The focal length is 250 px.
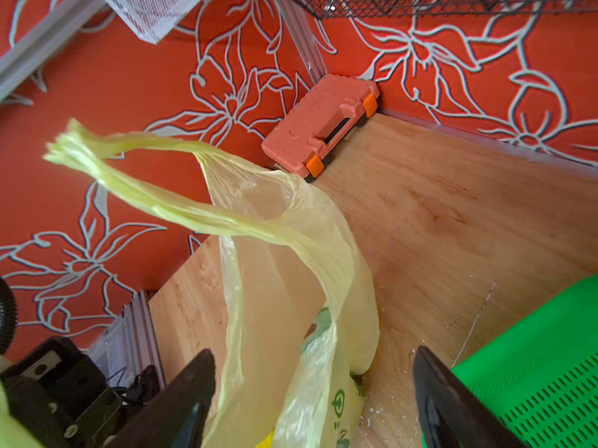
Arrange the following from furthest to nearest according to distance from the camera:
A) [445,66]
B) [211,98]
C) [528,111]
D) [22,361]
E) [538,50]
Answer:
[211,98] → [445,66] → [528,111] → [538,50] → [22,361]

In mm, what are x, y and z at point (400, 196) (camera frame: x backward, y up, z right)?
(-455, 47, 191)

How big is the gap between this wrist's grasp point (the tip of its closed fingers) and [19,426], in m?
0.189

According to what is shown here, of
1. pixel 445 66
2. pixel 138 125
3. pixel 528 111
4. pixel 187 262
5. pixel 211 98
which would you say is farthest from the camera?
pixel 187 262

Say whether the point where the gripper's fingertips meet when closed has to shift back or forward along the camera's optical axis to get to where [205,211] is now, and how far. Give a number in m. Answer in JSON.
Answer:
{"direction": "forward", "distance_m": 0.052}

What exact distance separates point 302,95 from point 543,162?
0.569m

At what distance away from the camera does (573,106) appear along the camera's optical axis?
310 mm

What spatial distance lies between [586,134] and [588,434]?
1.113 feet

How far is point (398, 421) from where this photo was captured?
311 millimetres

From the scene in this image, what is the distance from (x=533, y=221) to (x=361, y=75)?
450mm

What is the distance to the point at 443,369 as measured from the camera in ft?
0.257

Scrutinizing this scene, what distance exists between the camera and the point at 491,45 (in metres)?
0.333

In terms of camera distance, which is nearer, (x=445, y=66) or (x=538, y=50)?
(x=538, y=50)

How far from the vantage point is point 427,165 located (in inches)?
18.07

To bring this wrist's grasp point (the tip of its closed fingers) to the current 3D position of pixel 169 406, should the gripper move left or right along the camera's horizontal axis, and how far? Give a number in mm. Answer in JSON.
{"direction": "left", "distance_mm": 42}

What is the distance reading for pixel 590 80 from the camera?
27.9 centimetres

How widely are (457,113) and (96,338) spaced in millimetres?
999

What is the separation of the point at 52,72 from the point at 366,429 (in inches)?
27.79

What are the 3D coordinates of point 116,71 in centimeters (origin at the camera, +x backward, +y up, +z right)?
(-48.5, 26.5, -33.7)

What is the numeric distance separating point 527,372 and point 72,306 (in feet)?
2.875

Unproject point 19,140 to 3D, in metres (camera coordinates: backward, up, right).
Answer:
(-0.460, 0.134, -0.478)

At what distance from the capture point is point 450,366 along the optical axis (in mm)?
310

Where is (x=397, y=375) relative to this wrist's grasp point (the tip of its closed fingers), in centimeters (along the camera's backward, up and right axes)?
(-23.8, -14.2, 12.7)

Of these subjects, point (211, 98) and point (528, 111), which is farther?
point (211, 98)

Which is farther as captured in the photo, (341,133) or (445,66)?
(341,133)

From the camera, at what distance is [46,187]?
51.1 centimetres

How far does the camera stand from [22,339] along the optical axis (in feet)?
2.016
